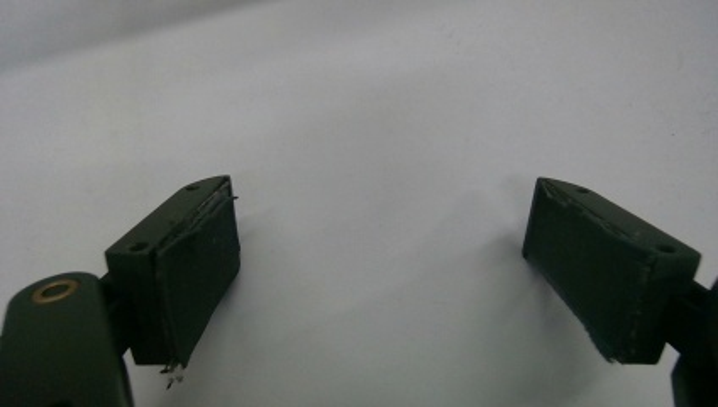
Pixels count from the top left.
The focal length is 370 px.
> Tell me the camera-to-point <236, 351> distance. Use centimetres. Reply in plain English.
It's about 9.7 centimeters away.
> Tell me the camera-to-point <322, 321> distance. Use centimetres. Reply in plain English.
It's about 10.1 centimeters away.
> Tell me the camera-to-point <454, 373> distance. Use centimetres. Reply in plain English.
It's about 9.6 centimeters away.
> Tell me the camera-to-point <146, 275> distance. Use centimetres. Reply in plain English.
It's about 6.2 centimeters away.
